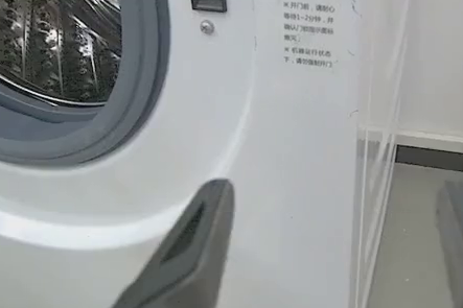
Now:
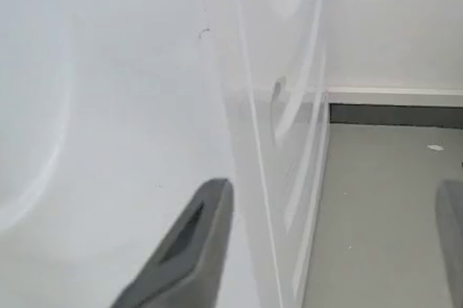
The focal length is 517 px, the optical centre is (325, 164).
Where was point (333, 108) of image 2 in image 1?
[400, 149]
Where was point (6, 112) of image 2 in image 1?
[177, 146]
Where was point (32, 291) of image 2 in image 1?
hidden
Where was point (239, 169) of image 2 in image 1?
[355, 211]
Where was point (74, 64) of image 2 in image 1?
[250, 122]
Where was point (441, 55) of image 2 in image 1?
out of view
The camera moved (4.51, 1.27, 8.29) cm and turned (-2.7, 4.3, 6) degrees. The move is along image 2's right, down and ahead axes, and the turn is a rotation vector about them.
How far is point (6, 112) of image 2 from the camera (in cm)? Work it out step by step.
Match in image 1: (177, 146)
Lens distortion: small
Corrected for the turn = (177, 146) rotated by (2.7, -4.3, -6) degrees = (131, 139)
Disparity in x = 131 - 6 = 125 px
Pixels from centre = 131 - 325 = -194 px
Depth = (focal length * move right - pixels from centre * move ahead) / disparity = (517 * 4.51 - (-194) * 8.29) / 125 = (2331.67 - (-1608.26)) / 125 = 3939.93 / 125 = 31.5 cm
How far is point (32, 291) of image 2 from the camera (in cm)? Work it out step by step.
Match in image 1: hidden, so can't triangulate
Depth by eye ~ 39.5 cm
